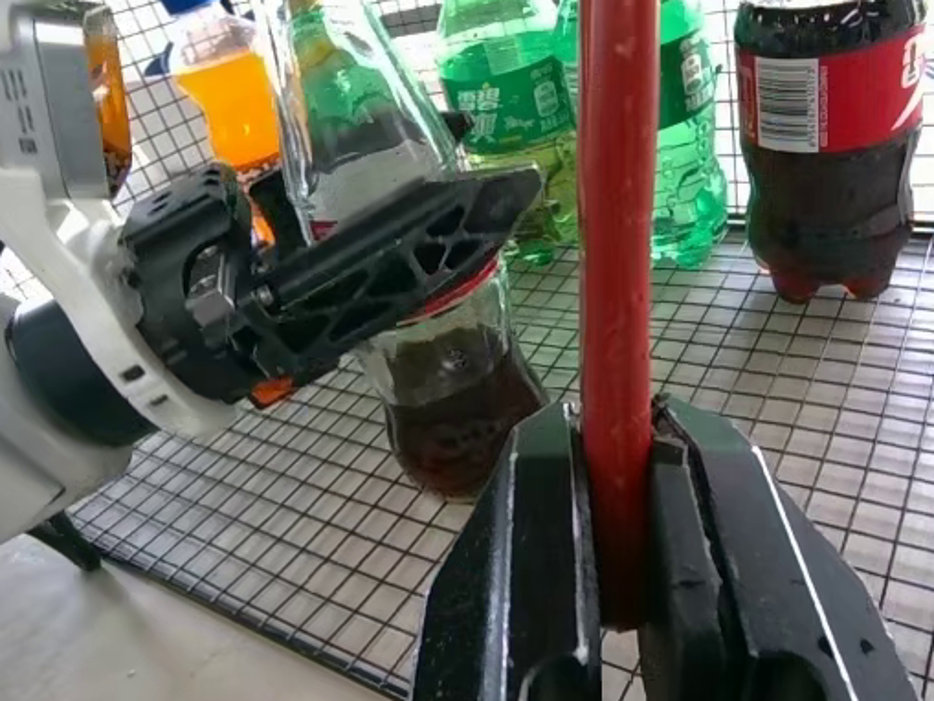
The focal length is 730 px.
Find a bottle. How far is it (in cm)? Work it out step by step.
Location: (500, 72)
Endpoints: (447, 97), (562, 77)
Span in the image = √((562 − 447)² + (97 − 77)²) = 117 px
Actual span ≈ 5.2 cm
Distance = focal length × actual span ÷ span in the image = 730 × 5.2 ÷ 117 = 32.4 cm
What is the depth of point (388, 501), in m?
0.259
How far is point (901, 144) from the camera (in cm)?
24.6
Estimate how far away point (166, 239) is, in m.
0.177
